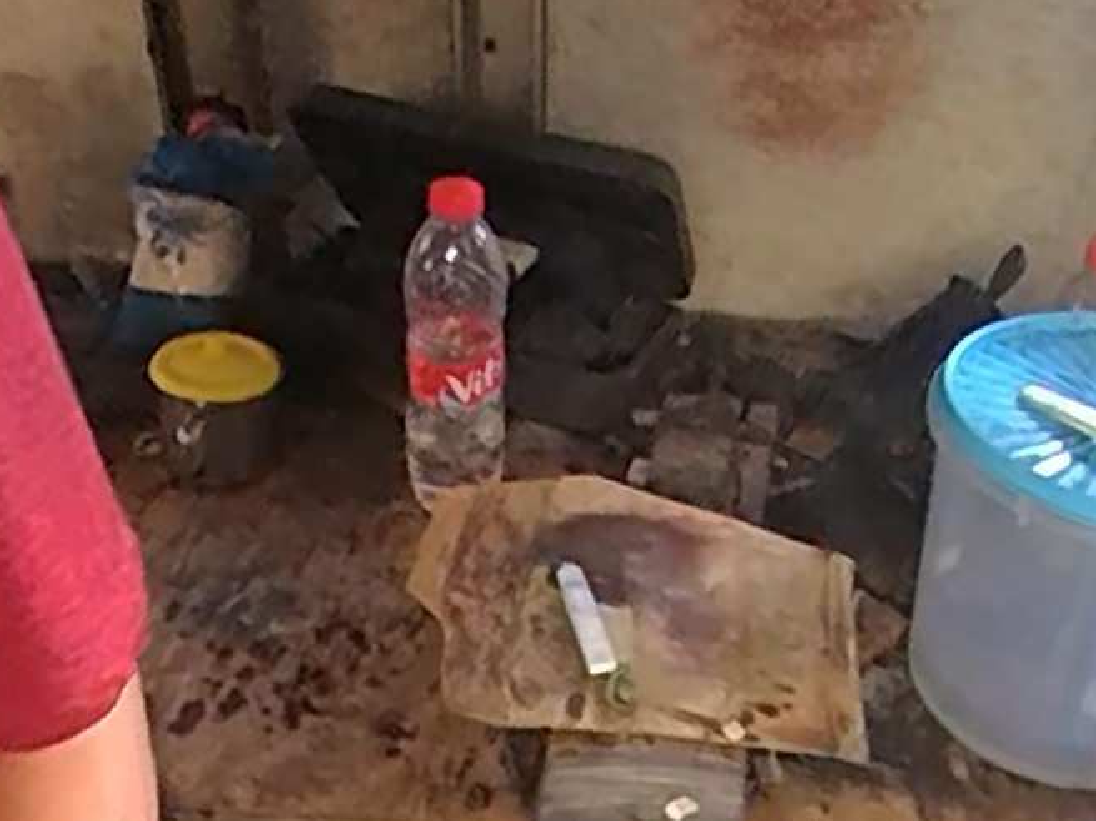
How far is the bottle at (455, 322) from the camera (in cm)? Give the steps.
Opposite edges: (455, 175), (455, 488)
Actual size ≈ 19.1 cm
Apparent size = 488 − 175 = 313 px
Focal length ≈ 1310 px
Depth = focal length × actual size ÷ apparent size = 1310 × 19.1 ÷ 313 = 79.9 cm
